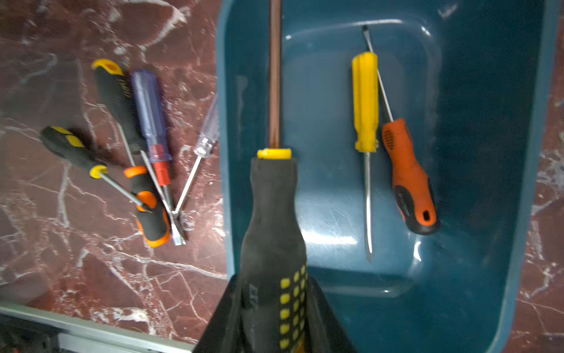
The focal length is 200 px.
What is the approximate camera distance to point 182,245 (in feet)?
0.727

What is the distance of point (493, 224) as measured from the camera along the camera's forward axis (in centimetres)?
11.3

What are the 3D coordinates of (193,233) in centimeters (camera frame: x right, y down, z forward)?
(-9.1, 6.0, 21.6)

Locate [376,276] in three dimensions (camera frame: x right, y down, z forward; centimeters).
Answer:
(9.0, 8.7, 18.0)

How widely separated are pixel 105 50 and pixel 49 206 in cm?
19.9

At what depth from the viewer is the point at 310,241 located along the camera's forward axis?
18.8 centimetres

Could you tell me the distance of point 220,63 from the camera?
11.8 centimetres

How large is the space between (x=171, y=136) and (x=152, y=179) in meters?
0.047

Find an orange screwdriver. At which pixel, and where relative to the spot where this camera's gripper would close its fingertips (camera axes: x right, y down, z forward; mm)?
(409, 177), offset (97, -48, 51)

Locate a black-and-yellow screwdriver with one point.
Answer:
[275, 214]

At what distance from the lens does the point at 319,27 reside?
15.9 centimetres

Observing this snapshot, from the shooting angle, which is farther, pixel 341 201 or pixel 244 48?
pixel 341 201

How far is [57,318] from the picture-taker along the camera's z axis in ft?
0.905

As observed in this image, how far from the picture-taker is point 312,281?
0.249ft

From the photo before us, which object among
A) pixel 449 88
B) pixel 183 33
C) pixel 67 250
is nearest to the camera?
pixel 449 88

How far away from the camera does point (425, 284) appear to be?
16.3 centimetres

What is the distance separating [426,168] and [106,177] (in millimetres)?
297

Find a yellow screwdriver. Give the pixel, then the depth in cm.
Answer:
(364,100), 14.9 cm

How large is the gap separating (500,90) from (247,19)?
15.1cm

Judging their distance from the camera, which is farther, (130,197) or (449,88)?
(130,197)
